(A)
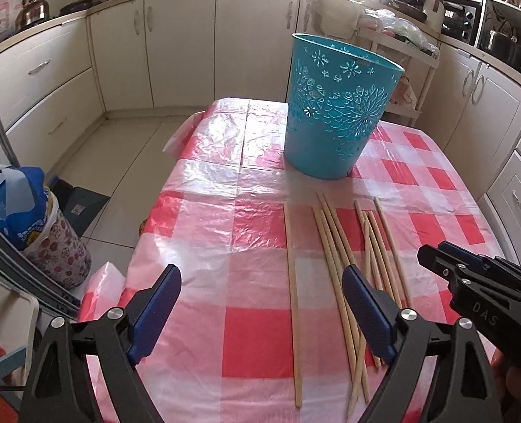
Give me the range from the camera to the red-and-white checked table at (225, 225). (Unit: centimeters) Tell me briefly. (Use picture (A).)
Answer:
Around 21.7 cm.
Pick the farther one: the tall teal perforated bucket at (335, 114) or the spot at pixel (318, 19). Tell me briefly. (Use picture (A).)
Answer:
The farther one is the spot at pixel (318, 19).
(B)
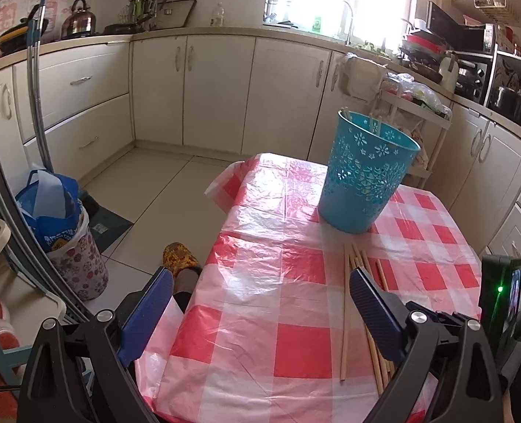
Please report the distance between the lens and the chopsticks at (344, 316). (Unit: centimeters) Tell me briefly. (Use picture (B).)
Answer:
It's roughly 21.9 cm from the lens.
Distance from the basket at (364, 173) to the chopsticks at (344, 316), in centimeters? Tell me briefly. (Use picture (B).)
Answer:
I'd say 17.6 cm.
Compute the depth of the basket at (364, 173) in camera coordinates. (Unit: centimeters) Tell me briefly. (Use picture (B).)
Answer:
Maybe 26.6 cm.
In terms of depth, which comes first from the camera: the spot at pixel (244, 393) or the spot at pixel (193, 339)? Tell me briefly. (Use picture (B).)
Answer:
That would be the spot at pixel (244, 393).
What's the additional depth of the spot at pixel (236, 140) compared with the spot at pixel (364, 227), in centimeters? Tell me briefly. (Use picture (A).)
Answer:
Depth difference is 8.0 cm.
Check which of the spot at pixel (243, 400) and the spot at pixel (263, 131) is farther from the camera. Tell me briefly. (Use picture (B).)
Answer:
Looks like the spot at pixel (263, 131).
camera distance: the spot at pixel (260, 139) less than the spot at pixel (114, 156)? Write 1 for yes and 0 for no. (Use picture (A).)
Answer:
1
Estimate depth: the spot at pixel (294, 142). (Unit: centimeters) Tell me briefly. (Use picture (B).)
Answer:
Approximately 118.4 cm.
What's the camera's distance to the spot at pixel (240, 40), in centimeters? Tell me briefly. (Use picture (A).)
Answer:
Roughly 82.8 cm from the viewpoint.
